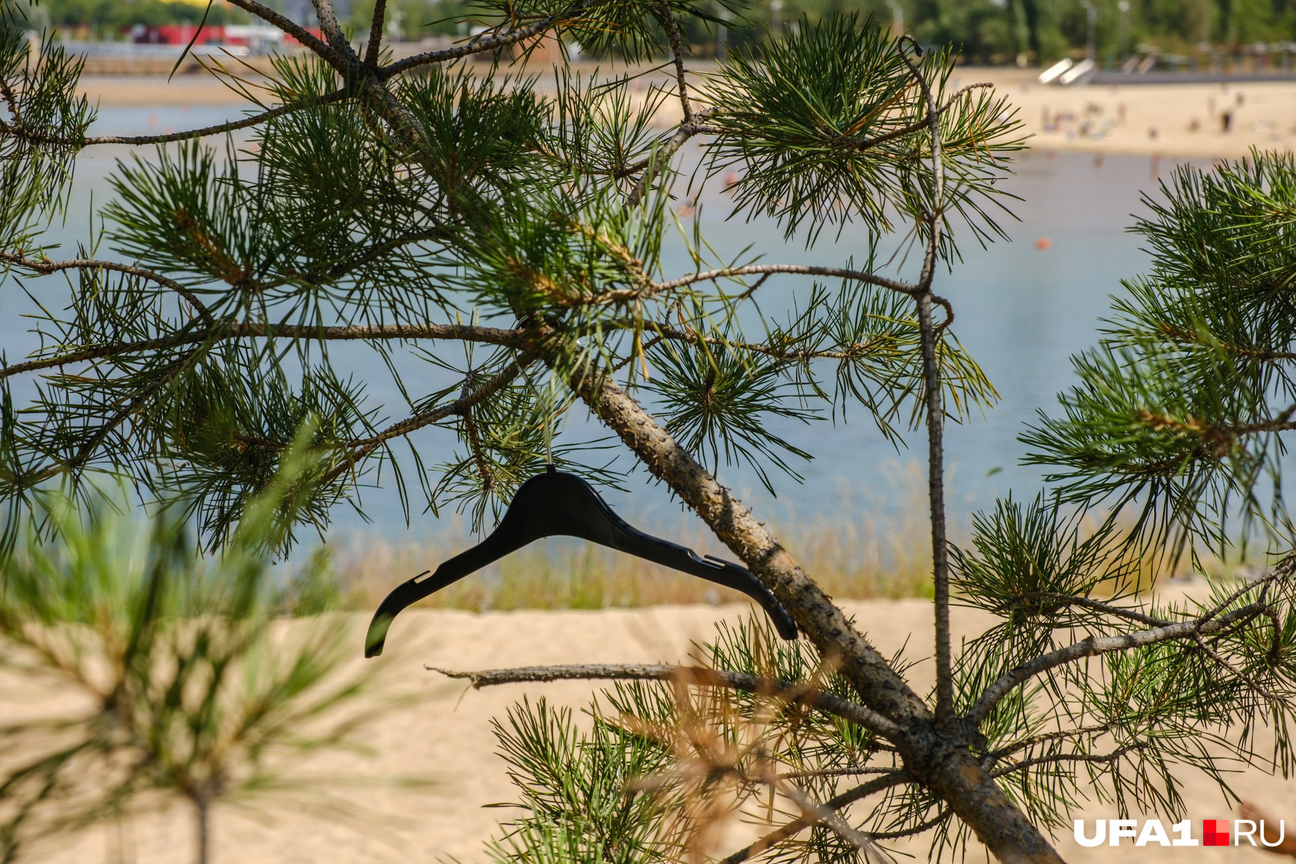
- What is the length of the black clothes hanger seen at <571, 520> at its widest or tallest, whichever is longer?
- About 0.39 m.
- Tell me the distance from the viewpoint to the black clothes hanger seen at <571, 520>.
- About 1.66 m.
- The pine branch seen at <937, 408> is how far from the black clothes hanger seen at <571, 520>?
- About 0.38 m.
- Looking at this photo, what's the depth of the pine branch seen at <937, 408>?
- About 1.54 m.
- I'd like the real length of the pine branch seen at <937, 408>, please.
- About 0.64 m.
